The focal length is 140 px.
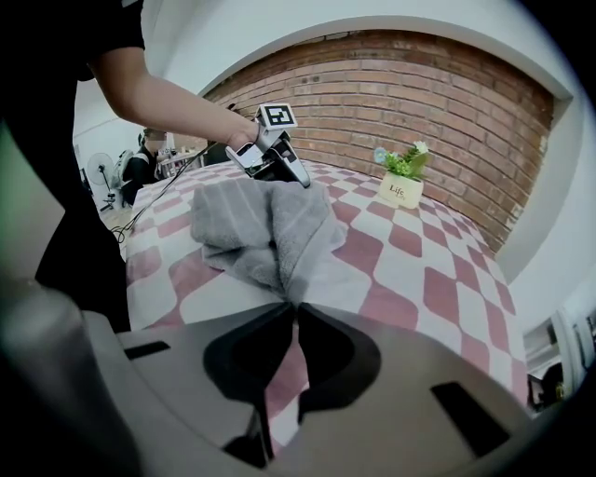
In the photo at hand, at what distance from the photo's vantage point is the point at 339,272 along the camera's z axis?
165mm

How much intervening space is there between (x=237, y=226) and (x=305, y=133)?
76.7cm

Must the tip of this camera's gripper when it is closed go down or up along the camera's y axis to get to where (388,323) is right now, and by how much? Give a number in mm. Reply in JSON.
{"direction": "down", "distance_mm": 37}

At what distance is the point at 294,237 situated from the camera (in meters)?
0.146

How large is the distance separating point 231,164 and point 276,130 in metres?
0.536

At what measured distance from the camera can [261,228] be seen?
0.157 m

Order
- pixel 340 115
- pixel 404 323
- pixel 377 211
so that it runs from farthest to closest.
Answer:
pixel 340 115 > pixel 377 211 > pixel 404 323

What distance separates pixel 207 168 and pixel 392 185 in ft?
2.618

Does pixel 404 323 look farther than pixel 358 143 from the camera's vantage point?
No

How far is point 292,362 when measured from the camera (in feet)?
0.295

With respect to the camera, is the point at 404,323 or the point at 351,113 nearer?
the point at 404,323

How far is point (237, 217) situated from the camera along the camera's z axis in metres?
0.162

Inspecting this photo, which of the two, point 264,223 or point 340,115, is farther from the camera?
point 340,115

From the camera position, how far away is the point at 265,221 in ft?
0.533

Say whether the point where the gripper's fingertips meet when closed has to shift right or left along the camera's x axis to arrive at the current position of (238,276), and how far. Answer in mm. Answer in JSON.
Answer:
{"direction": "left", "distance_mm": 62}

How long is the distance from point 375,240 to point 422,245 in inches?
4.06

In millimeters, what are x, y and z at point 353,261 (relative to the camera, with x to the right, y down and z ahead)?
(73, 36, 180)

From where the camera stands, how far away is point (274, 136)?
0.237 meters

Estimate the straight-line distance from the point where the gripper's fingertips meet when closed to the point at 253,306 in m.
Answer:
0.046

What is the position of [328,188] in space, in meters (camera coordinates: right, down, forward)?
(0.084, -0.134, 0.394)

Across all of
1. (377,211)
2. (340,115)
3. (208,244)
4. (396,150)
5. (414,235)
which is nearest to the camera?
(208,244)

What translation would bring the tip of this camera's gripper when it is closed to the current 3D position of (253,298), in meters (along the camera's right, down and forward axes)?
(-0.039, 0.012, 0.026)

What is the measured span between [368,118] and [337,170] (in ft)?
0.893

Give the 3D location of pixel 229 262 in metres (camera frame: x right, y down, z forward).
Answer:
(-0.083, 0.033, 0.155)

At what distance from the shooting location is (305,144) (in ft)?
2.342

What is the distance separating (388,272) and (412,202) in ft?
0.928

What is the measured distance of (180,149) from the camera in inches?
87.91
